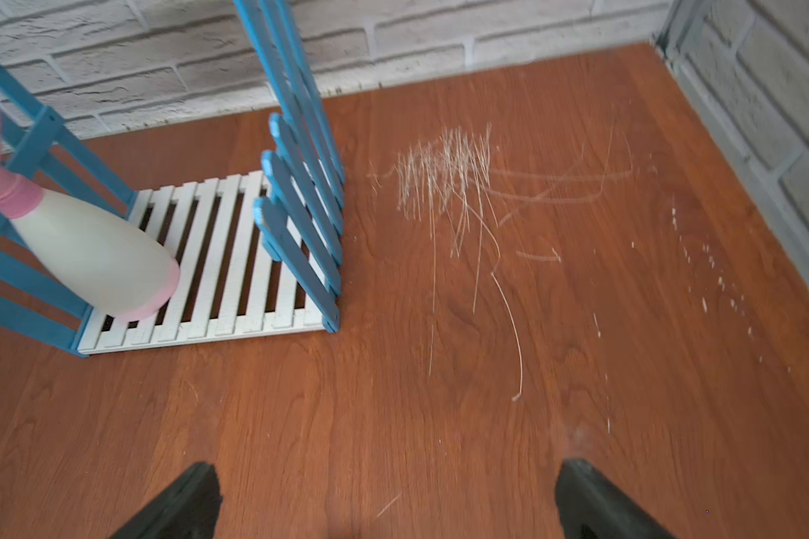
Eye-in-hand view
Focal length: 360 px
Which side would I find the cream-white bottle at (89, 250) on relative to my fingers, left or right? Answer in JSON.

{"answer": "left"}

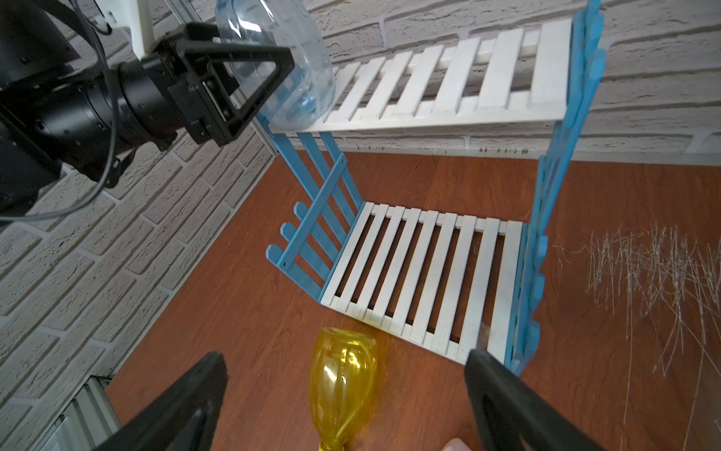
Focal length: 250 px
Which side would I find the shelf rack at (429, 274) on relative to my fingers, left or right? Answer in JSON.

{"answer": "right"}

